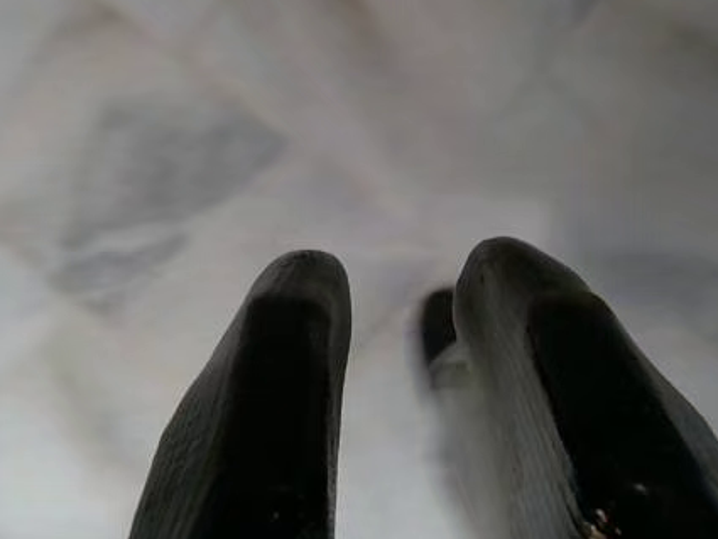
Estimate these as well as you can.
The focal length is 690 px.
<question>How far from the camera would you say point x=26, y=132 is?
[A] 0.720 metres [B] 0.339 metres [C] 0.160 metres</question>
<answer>A</answer>
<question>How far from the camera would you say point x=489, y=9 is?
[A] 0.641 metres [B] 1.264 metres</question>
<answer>A</answer>
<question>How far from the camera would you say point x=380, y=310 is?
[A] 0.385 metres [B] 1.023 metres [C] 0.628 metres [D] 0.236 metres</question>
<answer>C</answer>
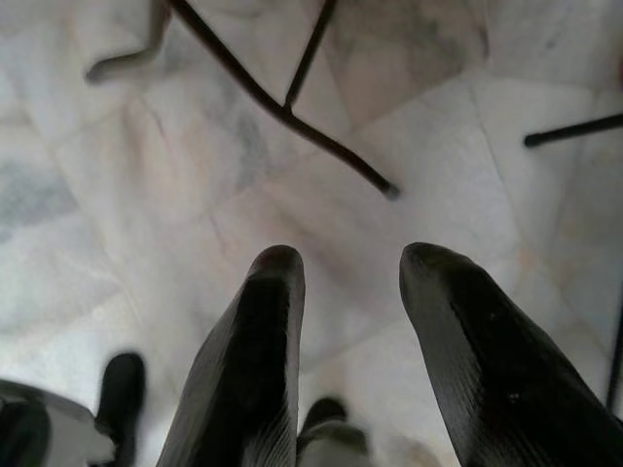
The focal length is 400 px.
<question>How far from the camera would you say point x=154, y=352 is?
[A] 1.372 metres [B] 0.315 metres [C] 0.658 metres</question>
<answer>C</answer>
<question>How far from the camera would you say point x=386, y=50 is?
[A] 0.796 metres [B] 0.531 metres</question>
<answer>A</answer>
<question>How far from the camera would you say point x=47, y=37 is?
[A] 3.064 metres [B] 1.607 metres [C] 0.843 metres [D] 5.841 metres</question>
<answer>C</answer>
